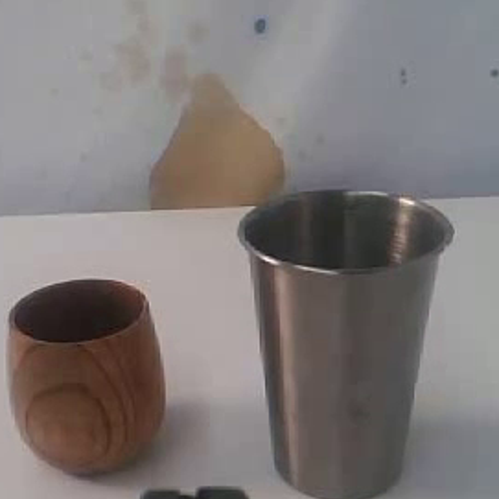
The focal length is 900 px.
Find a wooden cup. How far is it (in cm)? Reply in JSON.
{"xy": [83, 348], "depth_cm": 37.8}
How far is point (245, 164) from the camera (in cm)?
71.1
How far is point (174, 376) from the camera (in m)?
0.494
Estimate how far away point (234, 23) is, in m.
0.662
